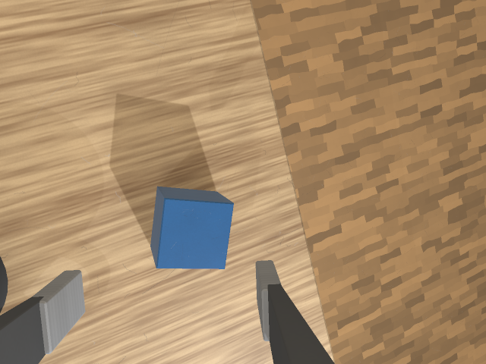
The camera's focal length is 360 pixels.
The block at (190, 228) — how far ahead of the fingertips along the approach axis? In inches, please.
2.9in
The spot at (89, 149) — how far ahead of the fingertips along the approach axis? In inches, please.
3.8in
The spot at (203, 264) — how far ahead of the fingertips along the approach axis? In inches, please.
3.1in
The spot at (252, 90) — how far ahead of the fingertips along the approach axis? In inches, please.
5.0in
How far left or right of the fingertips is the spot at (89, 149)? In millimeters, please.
64mm to the left
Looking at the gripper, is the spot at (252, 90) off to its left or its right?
Right
